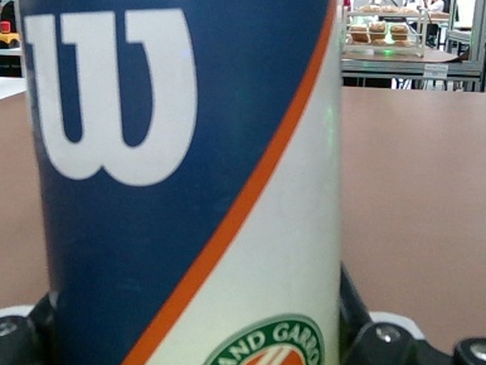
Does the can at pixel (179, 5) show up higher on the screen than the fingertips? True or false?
True
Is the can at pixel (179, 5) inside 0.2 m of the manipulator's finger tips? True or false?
True
